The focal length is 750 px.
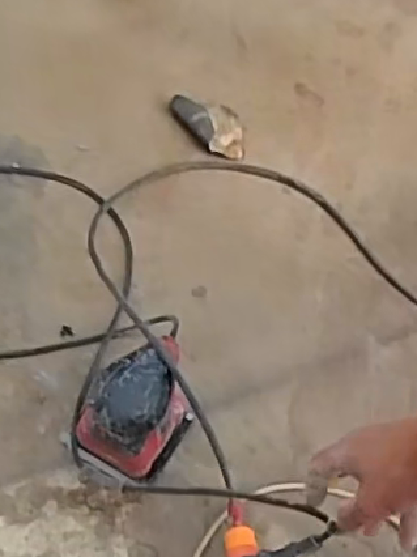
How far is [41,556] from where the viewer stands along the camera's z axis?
2.370 feet

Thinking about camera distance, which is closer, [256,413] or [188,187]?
[256,413]

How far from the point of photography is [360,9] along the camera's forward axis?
1.11 m

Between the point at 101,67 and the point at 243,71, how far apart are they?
18.8cm

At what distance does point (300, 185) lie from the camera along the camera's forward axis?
0.97m

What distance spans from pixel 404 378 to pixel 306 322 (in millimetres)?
126

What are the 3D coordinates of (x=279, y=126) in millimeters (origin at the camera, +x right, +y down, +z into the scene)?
(86, -187, 1013)

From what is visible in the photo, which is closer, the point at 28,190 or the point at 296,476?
the point at 296,476

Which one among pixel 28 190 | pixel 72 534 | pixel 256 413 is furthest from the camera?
pixel 28 190

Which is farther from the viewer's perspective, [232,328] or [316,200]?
[316,200]

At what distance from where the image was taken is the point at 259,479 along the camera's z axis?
788 mm

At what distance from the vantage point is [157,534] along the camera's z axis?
753 millimetres

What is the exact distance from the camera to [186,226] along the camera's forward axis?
3.092 feet

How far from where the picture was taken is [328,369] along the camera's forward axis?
85.7 cm

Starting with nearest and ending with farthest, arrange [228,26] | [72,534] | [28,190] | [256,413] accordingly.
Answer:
[72,534], [256,413], [28,190], [228,26]

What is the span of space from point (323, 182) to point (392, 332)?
0.21 metres

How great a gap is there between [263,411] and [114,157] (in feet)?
1.23

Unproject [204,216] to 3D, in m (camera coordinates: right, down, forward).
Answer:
(-0.007, -0.073, 0.954)

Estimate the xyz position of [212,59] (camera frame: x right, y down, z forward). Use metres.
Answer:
(0.002, -0.288, 1.082)

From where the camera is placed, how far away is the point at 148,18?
3.609 ft

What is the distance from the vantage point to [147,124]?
1006 millimetres

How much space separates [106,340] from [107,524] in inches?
8.40

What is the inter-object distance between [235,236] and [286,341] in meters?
0.15
